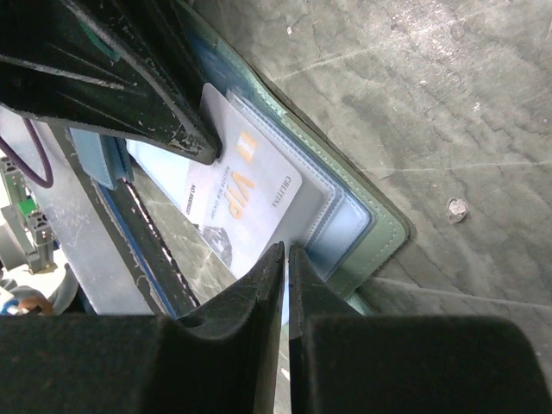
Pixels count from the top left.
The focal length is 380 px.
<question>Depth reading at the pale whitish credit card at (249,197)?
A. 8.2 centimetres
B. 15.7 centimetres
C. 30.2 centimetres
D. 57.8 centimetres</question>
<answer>B</answer>
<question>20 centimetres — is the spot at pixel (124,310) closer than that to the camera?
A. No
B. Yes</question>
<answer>A</answer>
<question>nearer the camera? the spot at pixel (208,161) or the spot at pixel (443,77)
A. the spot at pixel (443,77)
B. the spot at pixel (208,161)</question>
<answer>A</answer>
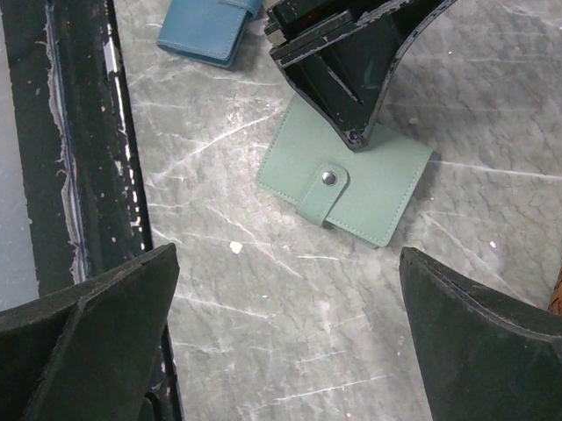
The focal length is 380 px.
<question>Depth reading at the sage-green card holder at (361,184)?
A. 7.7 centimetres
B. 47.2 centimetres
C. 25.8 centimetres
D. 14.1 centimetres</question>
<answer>C</answer>
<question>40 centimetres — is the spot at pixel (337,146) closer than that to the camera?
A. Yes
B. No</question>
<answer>A</answer>
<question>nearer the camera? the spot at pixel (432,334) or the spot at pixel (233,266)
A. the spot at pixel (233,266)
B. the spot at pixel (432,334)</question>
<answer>B</answer>
